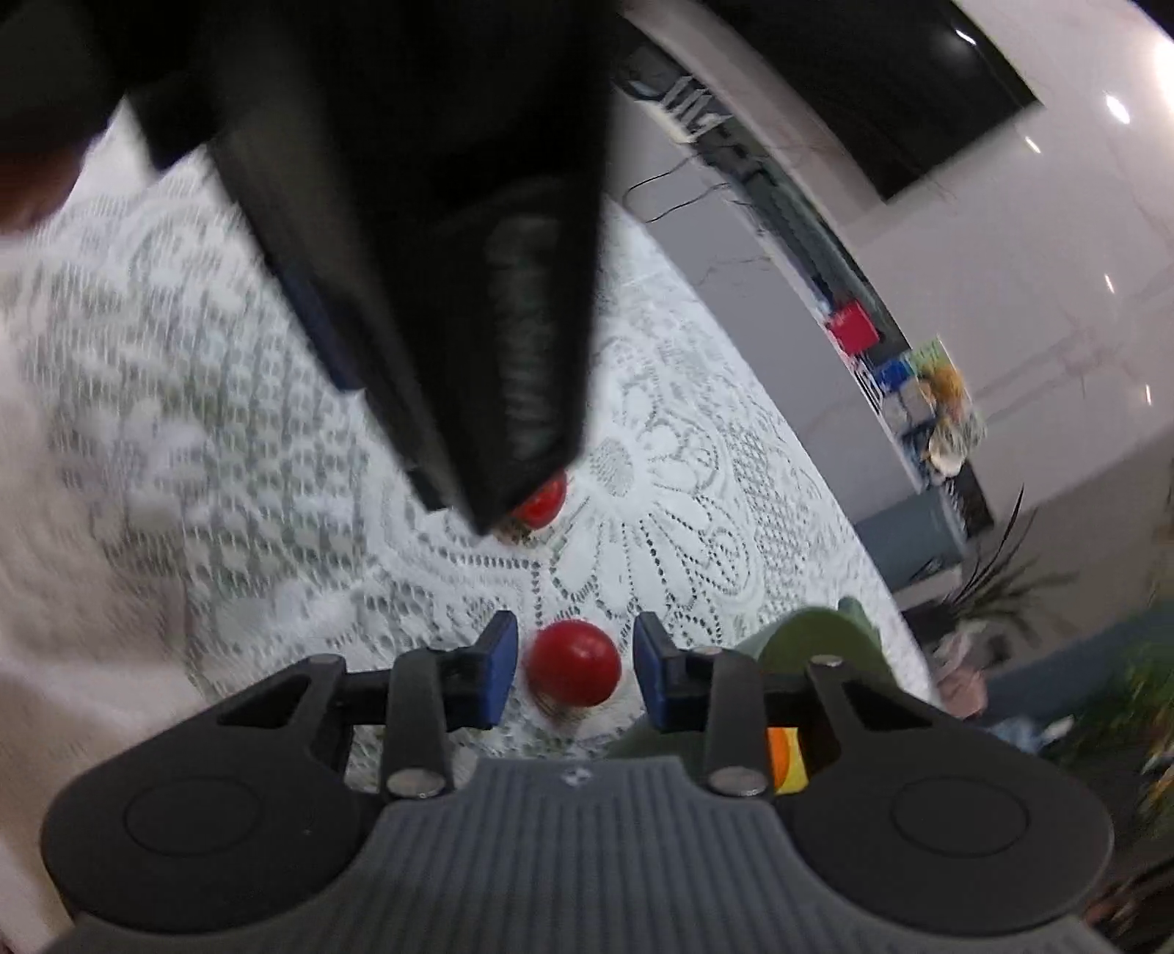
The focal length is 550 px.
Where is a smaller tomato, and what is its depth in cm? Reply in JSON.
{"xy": [574, 664], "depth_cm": 17.9}
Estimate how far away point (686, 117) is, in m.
1.464
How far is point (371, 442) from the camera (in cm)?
18.6
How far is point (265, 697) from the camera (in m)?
0.074
